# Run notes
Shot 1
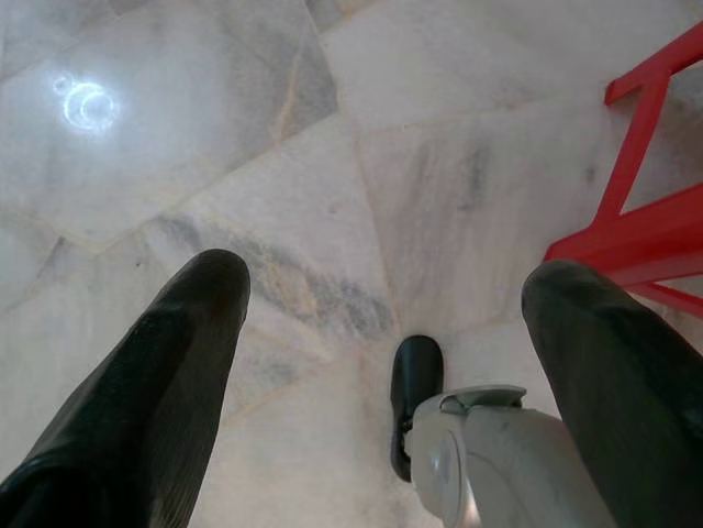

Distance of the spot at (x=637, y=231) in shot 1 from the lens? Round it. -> 46 centimeters from the camera.
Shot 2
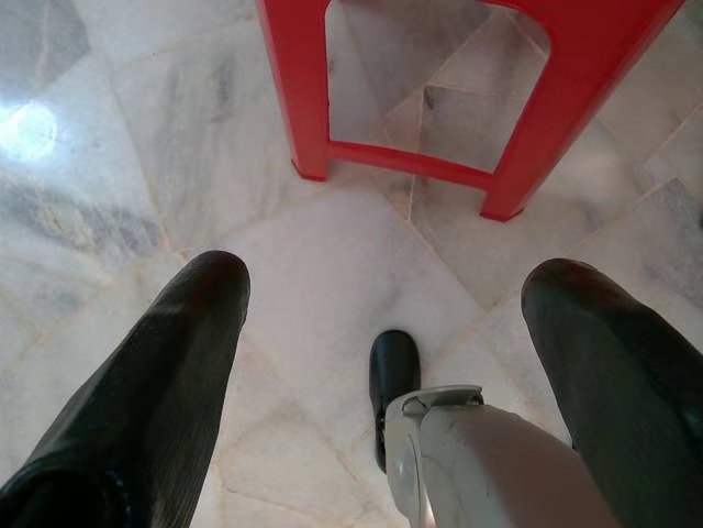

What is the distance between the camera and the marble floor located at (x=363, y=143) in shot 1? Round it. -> 66 centimeters from the camera.
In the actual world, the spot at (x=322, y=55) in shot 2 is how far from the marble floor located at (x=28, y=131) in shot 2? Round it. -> Around 58 centimeters, point to point.
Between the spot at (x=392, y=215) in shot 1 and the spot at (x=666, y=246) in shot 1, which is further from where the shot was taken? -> The farther one is the spot at (x=392, y=215) in shot 1.
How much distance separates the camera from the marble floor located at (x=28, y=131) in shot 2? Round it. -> The depth is 69 centimeters.
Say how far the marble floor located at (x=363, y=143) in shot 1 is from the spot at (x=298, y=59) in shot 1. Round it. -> Roughly 17 centimeters in a straight line.
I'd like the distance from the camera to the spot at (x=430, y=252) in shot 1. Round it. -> About 65 centimeters from the camera.
